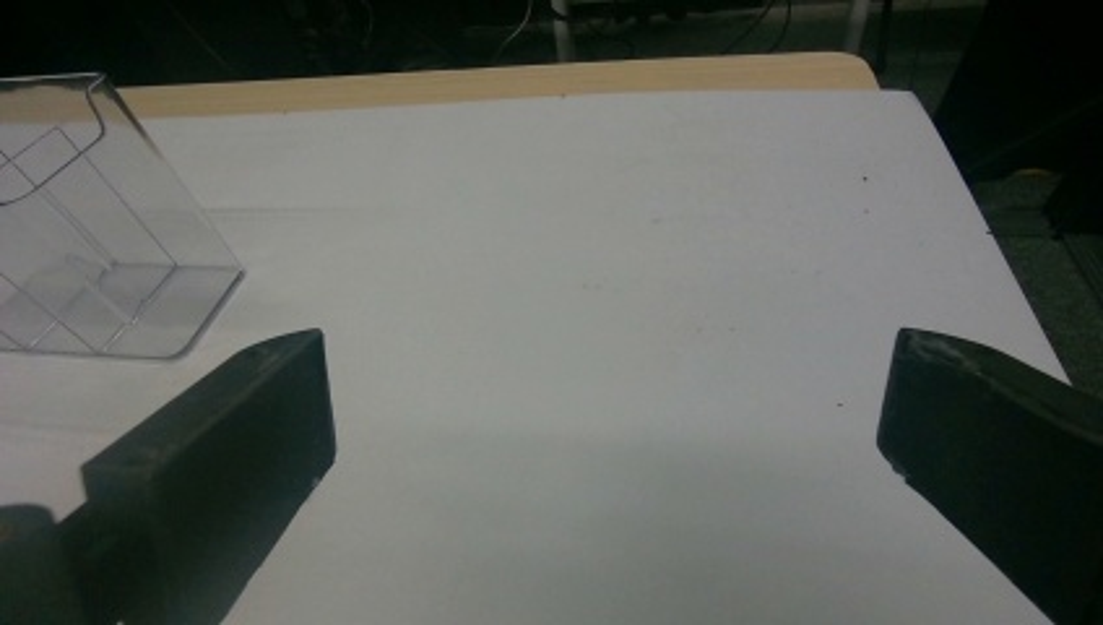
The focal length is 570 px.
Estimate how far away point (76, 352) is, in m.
0.254
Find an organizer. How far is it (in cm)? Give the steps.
Position in the image: (120, 266)
Edges: (122, 100), (122, 355)
Apparent span = 355 - 100 = 255 px
True span ~ 10.8 cm
Depth = focal length * true span / apparent span = 570 * 10.8 / 255 = 24.1 cm
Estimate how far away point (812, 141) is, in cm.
28.9
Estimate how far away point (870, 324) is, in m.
0.211
